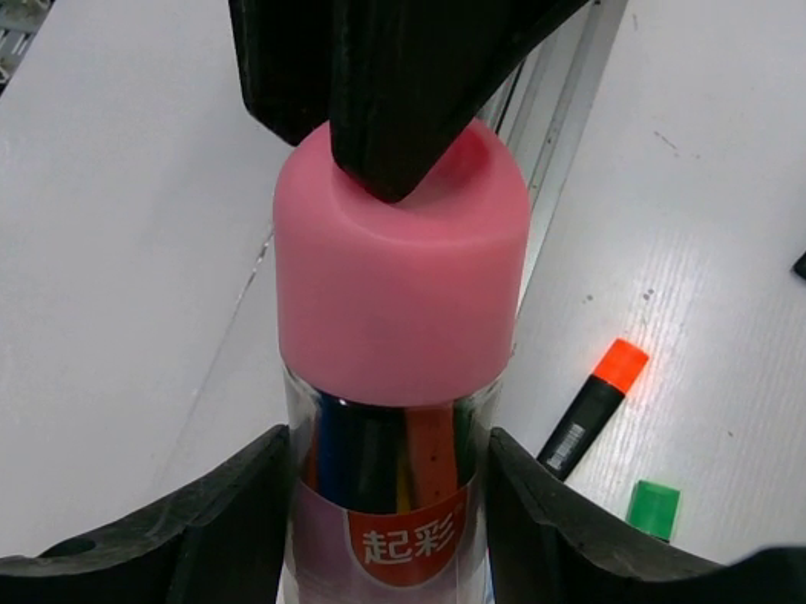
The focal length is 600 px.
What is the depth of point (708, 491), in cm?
38.5
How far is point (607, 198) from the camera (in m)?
0.455
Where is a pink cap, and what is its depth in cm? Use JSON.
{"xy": [396, 292], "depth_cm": 8.4}
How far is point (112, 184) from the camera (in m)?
0.548
